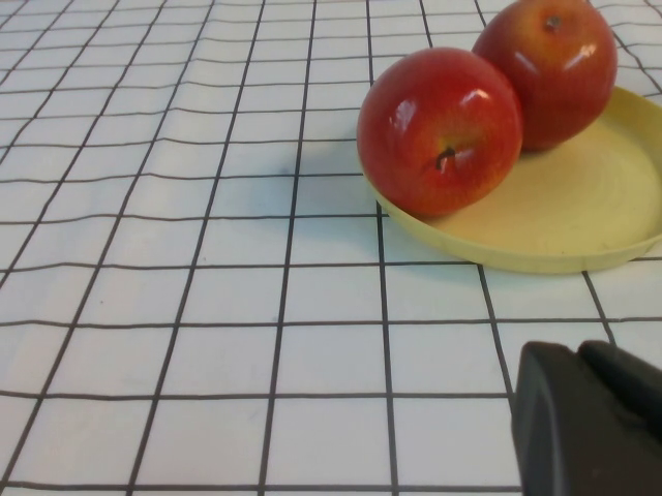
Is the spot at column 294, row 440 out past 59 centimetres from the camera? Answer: nope
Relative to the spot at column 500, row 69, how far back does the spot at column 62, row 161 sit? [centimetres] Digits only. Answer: 7.5
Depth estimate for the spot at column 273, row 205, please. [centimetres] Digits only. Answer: 35.8
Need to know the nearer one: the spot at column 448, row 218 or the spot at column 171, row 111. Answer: spot at column 448, row 218
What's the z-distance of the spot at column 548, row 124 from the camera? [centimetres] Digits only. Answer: 33.9
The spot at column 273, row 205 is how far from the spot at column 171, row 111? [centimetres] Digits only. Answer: 13.7
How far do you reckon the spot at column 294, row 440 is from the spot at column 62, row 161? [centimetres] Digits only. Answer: 26.2
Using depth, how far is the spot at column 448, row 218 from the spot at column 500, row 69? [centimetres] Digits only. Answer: 8.2
